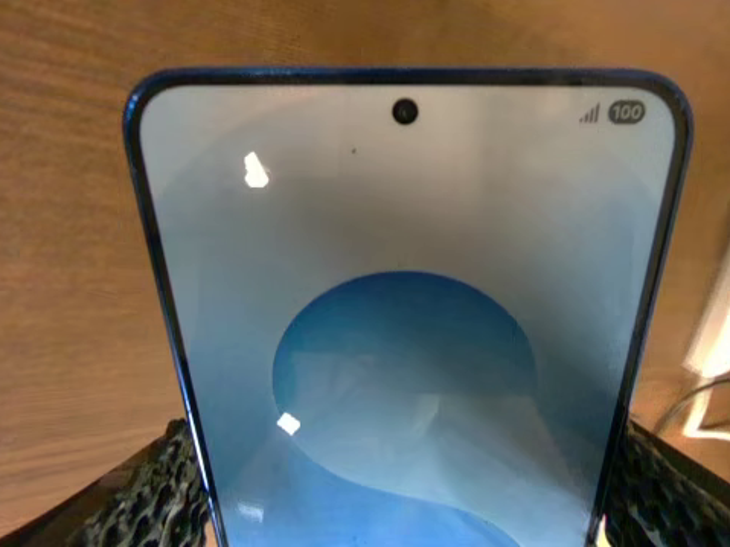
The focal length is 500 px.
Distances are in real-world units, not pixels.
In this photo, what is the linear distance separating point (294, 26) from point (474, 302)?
199 mm

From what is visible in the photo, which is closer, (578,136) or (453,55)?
(578,136)

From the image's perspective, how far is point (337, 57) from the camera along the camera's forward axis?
240 mm

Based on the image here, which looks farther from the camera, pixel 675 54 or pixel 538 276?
pixel 675 54

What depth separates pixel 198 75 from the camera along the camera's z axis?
0.213 ft

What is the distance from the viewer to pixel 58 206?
21.0 centimetres

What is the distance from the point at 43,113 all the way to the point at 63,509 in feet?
0.592

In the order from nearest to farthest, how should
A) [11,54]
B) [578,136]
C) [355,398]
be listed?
[578,136] → [355,398] → [11,54]

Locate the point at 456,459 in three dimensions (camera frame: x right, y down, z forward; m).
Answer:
(0.016, 0.032, 0.085)

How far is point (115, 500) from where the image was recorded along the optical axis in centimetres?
6.8

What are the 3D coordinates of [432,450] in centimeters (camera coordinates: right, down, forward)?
(1.2, 3.1, 8.5)

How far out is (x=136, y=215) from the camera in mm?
224

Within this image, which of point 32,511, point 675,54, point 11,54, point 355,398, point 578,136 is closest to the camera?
point 578,136

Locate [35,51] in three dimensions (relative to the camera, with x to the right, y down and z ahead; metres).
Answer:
(-0.119, -0.081, 0.191)

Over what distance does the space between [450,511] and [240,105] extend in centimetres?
7.7

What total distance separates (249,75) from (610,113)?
0.046 metres

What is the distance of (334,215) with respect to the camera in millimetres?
69

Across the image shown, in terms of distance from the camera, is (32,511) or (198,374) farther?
(32,511)

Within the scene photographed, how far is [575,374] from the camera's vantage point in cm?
7.6

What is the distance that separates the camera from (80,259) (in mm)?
220

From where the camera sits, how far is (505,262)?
69 mm

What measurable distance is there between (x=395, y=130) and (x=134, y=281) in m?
0.201
